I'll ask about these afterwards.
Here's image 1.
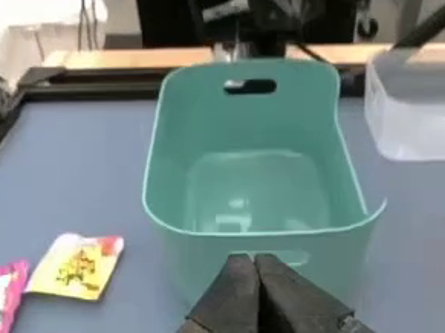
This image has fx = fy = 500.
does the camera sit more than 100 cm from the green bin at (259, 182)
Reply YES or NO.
NO.
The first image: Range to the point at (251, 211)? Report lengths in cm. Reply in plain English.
The point at (251, 211) sits about 54.2 cm away.
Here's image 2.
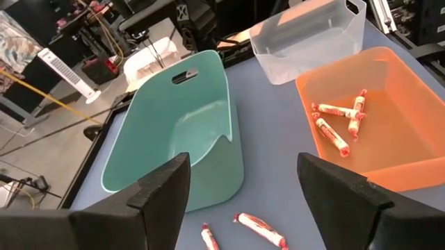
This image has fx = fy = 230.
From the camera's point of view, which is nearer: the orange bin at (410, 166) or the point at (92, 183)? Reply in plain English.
The orange bin at (410, 166).
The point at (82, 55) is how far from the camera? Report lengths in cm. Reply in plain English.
The point at (82, 55) sits about 430.3 cm away.
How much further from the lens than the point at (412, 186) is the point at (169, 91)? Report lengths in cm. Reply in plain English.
Something like 25.8 cm.
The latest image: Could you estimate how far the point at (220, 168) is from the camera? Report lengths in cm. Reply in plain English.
I'd estimate 27.3 cm.
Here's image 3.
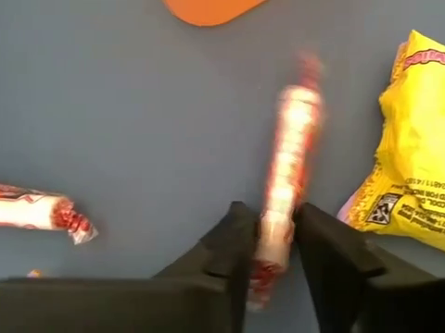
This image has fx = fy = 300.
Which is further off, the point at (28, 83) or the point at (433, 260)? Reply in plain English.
It's the point at (28, 83).
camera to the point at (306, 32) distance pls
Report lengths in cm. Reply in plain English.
Maybe 12.0 cm.
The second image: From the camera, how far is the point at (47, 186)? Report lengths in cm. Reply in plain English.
Approximately 263.5 cm.
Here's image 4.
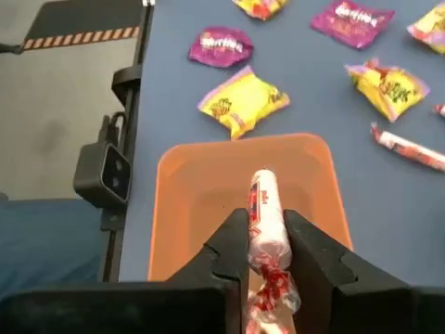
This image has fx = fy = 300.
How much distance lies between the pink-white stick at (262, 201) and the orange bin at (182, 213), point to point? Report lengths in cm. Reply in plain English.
My estimate is 16.6 cm.
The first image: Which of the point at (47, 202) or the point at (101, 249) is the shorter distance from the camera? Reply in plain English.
The point at (101, 249) is nearer.
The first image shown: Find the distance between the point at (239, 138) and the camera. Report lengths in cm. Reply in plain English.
I'd estimate 61.4 cm.
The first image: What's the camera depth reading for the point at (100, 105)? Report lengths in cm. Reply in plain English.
It's 75.4 cm away.
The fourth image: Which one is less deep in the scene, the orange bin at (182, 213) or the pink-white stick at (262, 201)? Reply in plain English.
The pink-white stick is nearer.
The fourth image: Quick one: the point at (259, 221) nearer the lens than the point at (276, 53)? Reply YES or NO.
YES.
